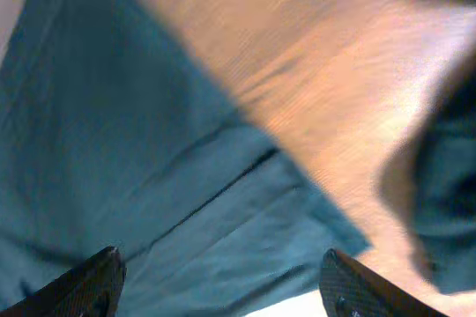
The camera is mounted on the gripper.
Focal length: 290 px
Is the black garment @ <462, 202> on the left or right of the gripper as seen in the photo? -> I'd say right.
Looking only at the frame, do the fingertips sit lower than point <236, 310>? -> No.
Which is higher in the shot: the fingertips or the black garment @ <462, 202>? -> The black garment @ <462, 202> is higher in the shot.
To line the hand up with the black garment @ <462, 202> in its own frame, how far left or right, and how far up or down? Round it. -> It's 16 cm right and 4 cm down in the gripper's frame.
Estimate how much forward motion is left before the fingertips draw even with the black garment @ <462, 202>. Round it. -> About 9 cm along the axis.
